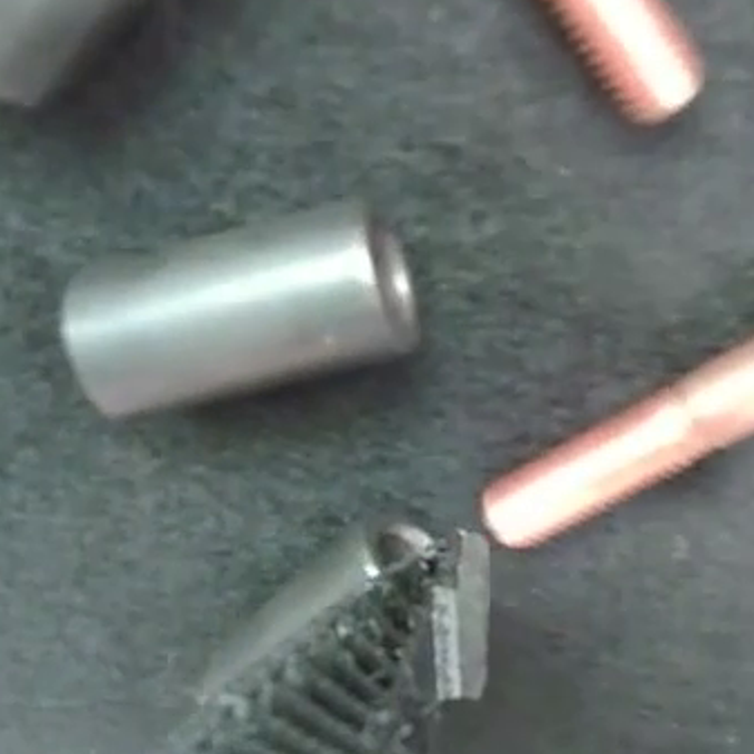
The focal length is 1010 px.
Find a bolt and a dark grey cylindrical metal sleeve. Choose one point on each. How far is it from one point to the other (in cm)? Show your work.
Bolt: pixel (611, 12), depth ≈ 10.8 cm
Dark grey cylindrical metal sleeve: pixel (244, 309), depth ≈ 11.6 cm
Gap in the image plane ≈ 5.1 cm
Depth gap = 11.6 − 10.8 = 0.8 cm
Straight-line distance = √(gap in the image plane² + depth gap²) = √(5.1² + 0.8²) = 5.2 cm
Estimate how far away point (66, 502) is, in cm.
14.8
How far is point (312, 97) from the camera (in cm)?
12.0
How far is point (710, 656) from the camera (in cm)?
15.2
